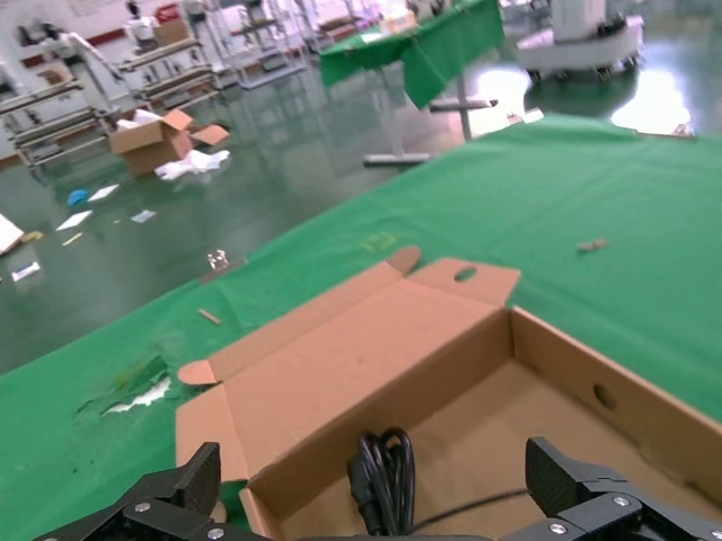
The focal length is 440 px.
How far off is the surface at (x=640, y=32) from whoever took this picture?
The depth is 287.3cm.
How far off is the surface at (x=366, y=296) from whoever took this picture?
The depth is 51.1cm.
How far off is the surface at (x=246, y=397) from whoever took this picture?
The depth is 41.0cm.
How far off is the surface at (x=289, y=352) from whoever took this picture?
The depth is 46.4cm.
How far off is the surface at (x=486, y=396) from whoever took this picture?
The depth is 35.9cm.
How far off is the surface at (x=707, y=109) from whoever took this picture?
The depth is 230.3cm.
